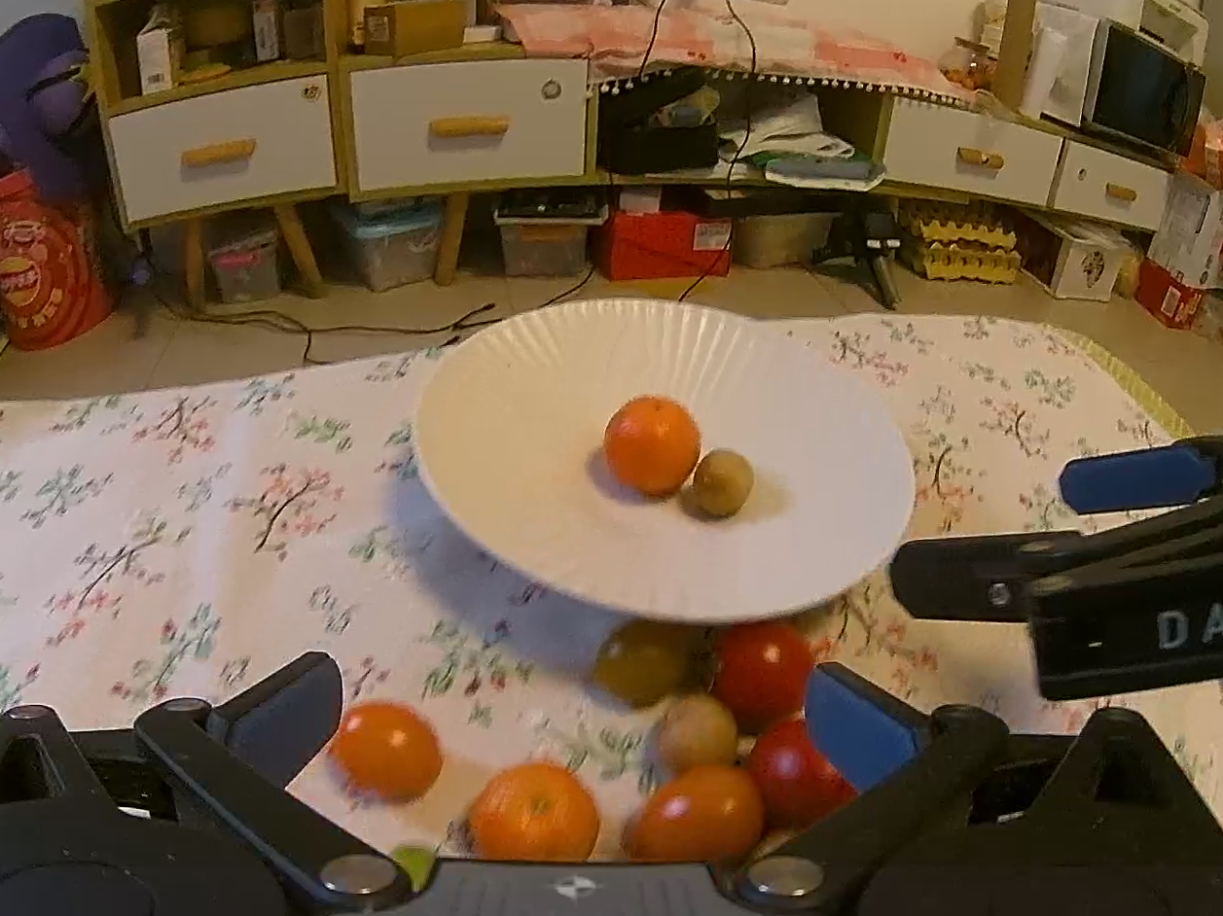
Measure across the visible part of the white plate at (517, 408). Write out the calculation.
True size ≈ 20.1 cm
Opposite edges: (417, 413), (911, 507)
Apparent size = √((911 - 417)² + (507 - 413)²) = 503 px
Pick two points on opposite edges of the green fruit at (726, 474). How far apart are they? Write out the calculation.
True size ≈ 2.8 cm
Opposite edges: (707, 513), (737, 453)
Apparent size = √((737 - 707)² + (513 - 453)²) = 67 px
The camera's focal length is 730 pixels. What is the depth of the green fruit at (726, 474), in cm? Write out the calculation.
Distance = focal length · true size / apparent size = 730 · 2.8 / 67 = 30.5 cm
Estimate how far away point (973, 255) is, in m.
1.288
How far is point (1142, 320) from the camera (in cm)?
133.9
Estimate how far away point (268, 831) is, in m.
0.065
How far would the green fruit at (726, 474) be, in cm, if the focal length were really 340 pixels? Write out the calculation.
Distance = focal length · true size / apparent size = 340 · 2.8 / 67 = 14.2 cm
